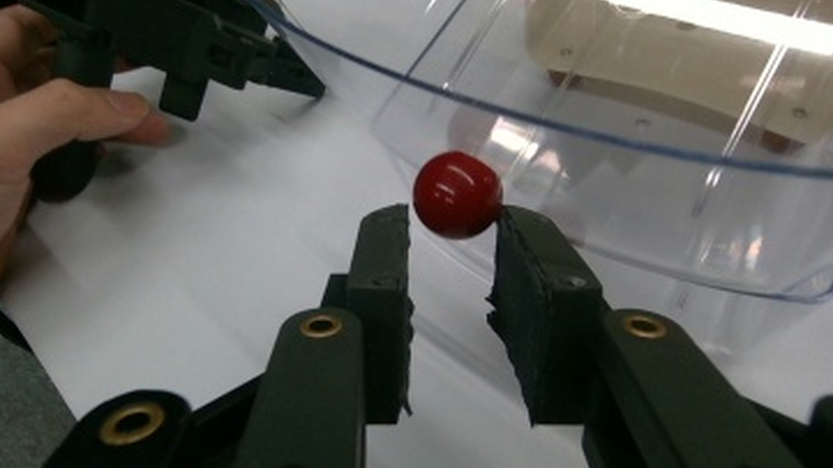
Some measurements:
Do you know how wide the red knob is? A rough figure will do.
2 centimeters.
Depth of the red knob from the viewer?
1: 10 centimeters 2: 5 centimeters
1
